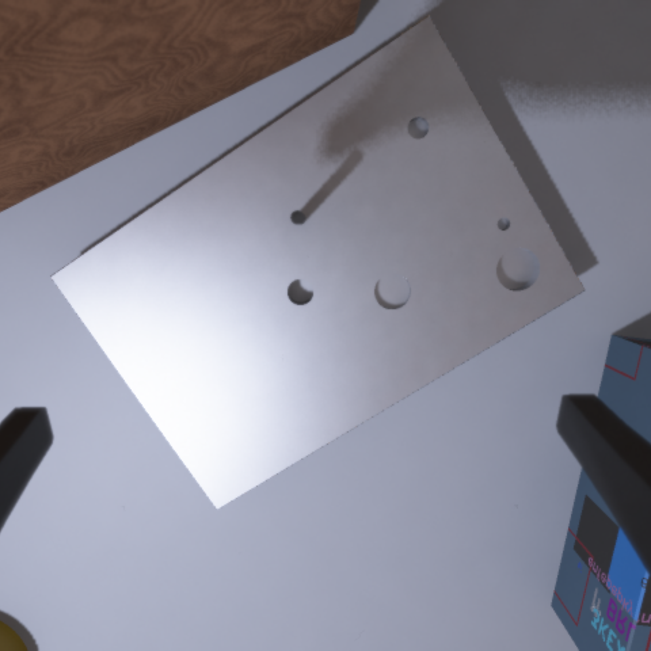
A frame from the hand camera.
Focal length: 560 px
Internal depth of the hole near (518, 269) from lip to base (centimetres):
0.6
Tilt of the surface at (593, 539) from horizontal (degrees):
90
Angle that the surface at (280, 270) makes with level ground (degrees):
0
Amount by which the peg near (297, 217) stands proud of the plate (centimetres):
4.0
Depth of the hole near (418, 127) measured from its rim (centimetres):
0.7
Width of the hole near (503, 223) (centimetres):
0.5
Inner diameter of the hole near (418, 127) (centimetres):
0.8
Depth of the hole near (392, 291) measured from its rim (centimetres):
0.3
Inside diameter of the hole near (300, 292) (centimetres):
1.1
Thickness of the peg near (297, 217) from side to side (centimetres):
0.5
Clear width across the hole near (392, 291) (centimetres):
1.5
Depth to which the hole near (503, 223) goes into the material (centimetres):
0.4
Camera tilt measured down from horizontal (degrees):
80
